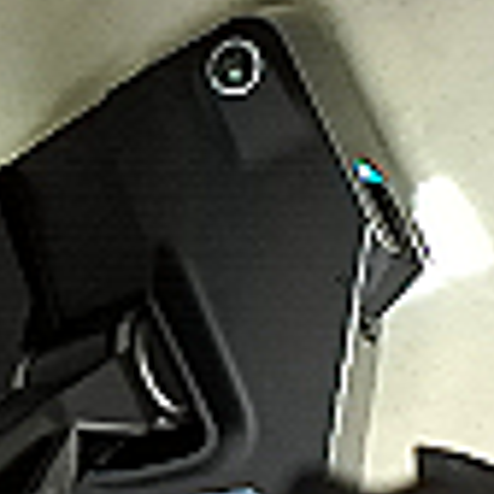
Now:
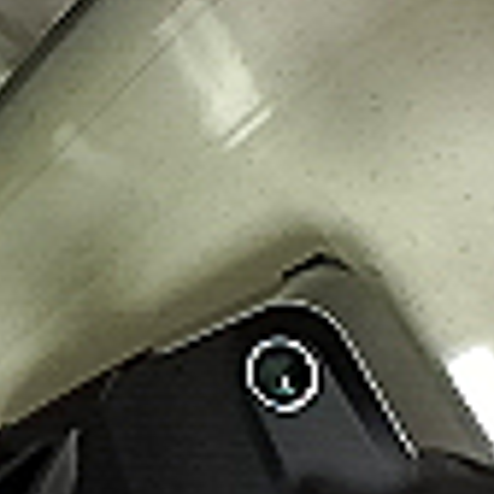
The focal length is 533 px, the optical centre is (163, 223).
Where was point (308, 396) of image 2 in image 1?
[254, 81]
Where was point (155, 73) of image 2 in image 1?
out of view
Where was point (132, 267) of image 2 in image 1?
[121, 37]
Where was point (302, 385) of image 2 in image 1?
[250, 73]
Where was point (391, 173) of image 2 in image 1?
out of view
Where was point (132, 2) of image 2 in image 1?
out of view
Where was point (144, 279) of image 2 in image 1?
[132, 47]
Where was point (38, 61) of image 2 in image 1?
out of view
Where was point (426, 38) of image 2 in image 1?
out of view
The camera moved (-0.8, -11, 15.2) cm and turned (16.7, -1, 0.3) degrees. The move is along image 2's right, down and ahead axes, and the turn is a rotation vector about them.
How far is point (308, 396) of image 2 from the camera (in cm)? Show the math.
In image 1: (254, 81)
Lens distortion: small
Corrected for the turn = (254, 81) rotated by (-16.7, 1, -0.3) degrees = (260, 239)
Shift in y = 239 - 396 = -157 px
Pixels from centre = 239 - 223 = 16 px
Depth = (focal length * move down - pixels from centre * move ahead) / shift = (533 * (-11) - 16 * 15.2) / (-157) = (-5863 - 243.2) / (-157) = -6106.2 / (-157) = 38.9 cm
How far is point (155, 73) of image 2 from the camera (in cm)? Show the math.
In image 1: out of view, so can't triangulate
Depth by eye ~ 79.6 cm
